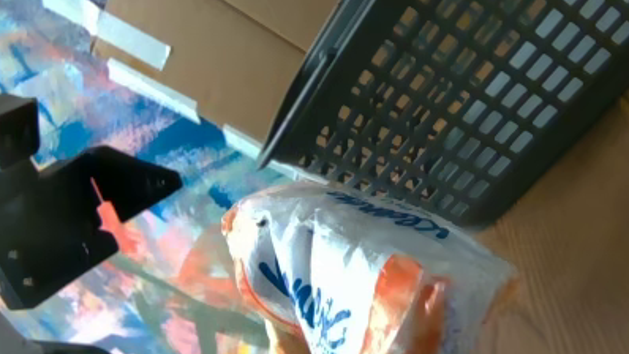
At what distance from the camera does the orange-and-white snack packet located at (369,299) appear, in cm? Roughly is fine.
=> It's about 7 cm away.
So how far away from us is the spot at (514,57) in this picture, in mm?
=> The depth is 485 mm.
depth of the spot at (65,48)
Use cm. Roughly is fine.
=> Approximately 96 cm.
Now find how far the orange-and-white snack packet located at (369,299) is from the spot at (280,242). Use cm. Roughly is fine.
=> roughly 2 cm
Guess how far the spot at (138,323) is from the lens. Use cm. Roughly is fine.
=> The depth is 128 cm.
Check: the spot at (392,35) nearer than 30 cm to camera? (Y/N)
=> N.
